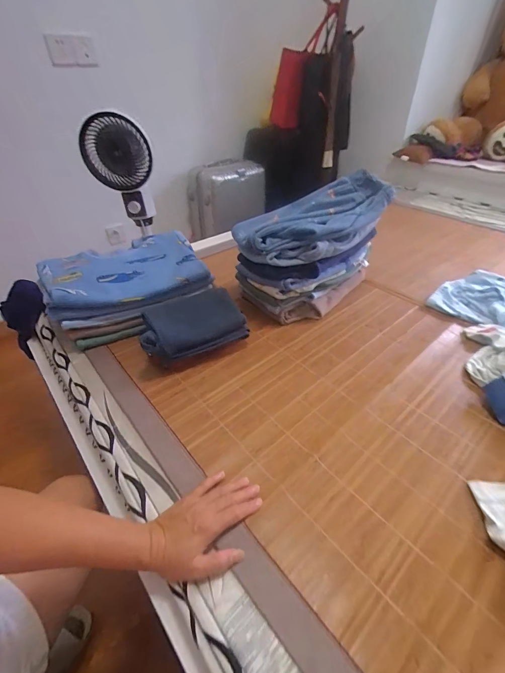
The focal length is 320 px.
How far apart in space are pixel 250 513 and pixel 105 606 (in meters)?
0.53

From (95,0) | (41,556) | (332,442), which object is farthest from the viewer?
(332,442)

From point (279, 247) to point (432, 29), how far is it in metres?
1.70

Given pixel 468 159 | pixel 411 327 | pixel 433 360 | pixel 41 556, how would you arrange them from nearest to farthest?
pixel 41 556 < pixel 433 360 < pixel 411 327 < pixel 468 159

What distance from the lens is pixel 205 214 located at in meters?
1.60

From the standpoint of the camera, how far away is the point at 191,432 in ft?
1.78

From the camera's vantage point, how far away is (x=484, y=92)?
1.57 meters

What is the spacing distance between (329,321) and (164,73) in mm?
580

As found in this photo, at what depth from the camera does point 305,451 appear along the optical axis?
20.38 inches

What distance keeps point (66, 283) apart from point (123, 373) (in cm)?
22.0

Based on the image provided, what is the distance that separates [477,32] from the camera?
65.62 inches

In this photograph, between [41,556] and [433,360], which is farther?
[433,360]

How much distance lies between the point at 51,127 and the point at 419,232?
1.21 m

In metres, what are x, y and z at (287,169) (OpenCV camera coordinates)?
(0.169, -0.808, 1.555)

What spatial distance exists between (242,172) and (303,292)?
102.3 centimetres

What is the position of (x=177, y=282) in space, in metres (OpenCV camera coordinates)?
(-0.173, -0.123, 0.737)

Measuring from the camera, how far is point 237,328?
26.43 inches

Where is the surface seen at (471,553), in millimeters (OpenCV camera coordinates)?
(277, 275, 407)

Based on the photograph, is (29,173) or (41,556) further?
(29,173)

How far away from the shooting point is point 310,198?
0.77 metres

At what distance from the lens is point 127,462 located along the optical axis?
1.638ft

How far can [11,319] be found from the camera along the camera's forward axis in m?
0.77

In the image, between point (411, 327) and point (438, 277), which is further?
point (438, 277)
